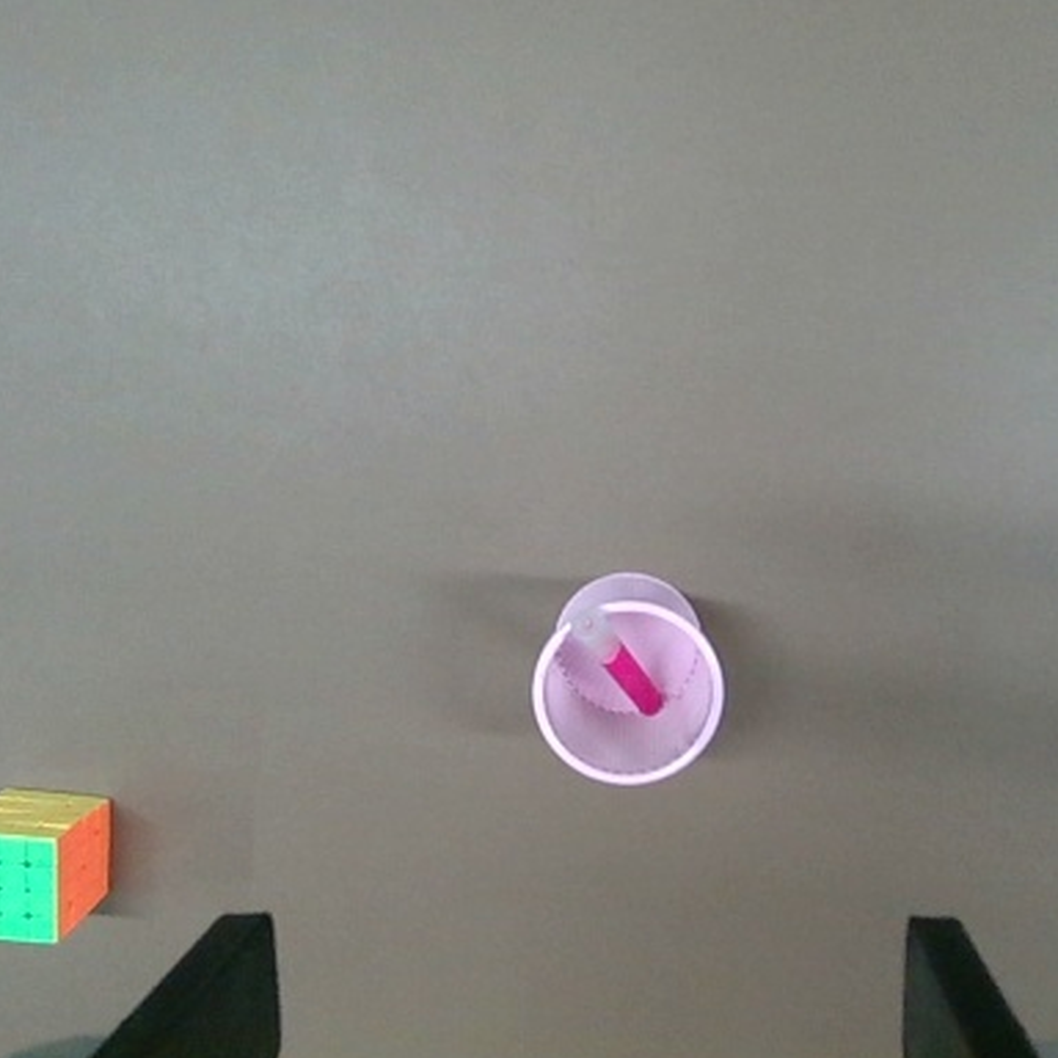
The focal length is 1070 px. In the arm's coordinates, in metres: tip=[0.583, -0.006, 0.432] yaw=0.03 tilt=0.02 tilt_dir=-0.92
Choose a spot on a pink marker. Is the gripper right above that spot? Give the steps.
Pink marker: pixel (590, 629)
Where the gripper would land: (629, 607)
Gap right in the image: about -0.016 m
Gap up in the image: about 0.004 m
Image right, in the arm's axes = (cos(yaw), sin(yaw)) = (cos(0.03), sin(0.03)) = (1.000, 0.030)
Image up, in the arm's axes = (-sin(yaw), cos(yaw)) = (-0.030, 1.000)
Move = gap right * image right + gap up * image up = -0.016 * (1.000, 0.030) + 0.004 * (-0.030, 1.000) = (-0.016, 0.004) m
Goal = tip + move = (0.583, -0.006) + (-0.016, 0.004) = (0.567, -0.002) m
Distance to move = sqrt((-0.016)^2 + 0.004^2) = 0.016 m
Lined up (within 0.02 m)? 0.016 < 0.02, so yes
